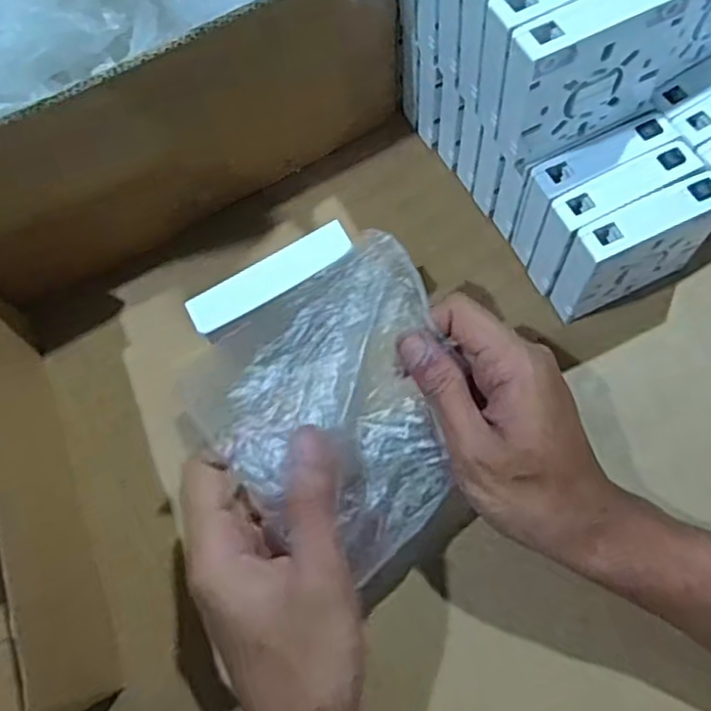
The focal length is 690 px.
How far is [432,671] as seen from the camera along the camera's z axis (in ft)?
1.212

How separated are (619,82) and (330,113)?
179 millimetres

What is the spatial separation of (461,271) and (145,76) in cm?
21.5

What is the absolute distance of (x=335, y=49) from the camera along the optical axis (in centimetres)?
37.0

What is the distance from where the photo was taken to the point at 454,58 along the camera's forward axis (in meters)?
0.350

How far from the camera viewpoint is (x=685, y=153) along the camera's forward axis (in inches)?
13.60

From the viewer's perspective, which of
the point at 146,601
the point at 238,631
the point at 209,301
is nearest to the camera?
the point at 238,631

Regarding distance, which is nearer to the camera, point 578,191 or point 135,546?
point 578,191

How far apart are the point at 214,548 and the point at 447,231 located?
0.773 feet

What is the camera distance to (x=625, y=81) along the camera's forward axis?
321 millimetres

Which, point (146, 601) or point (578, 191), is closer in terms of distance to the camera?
point (578, 191)

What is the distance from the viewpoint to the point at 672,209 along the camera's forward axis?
1.113 ft

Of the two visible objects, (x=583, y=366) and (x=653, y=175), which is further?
(x=583, y=366)

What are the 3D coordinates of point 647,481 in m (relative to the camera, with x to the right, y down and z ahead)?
(0.160, 0.063, 0.386)

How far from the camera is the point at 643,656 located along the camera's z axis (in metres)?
0.357

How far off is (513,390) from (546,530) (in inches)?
2.35

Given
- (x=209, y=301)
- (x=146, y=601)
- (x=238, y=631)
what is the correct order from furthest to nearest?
(x=146, y=601)
(x=209, y=301)
(x=238, y=631)

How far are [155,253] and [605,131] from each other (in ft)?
0.928

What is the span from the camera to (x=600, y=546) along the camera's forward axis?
12.23 inches

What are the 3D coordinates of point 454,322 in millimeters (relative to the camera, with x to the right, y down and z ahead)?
(47, -19, 324)

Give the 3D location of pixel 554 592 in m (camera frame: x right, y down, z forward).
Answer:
(0.101, 0.113, 0.371)

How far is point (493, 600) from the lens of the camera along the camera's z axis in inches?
14.77

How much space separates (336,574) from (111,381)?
0.652ft
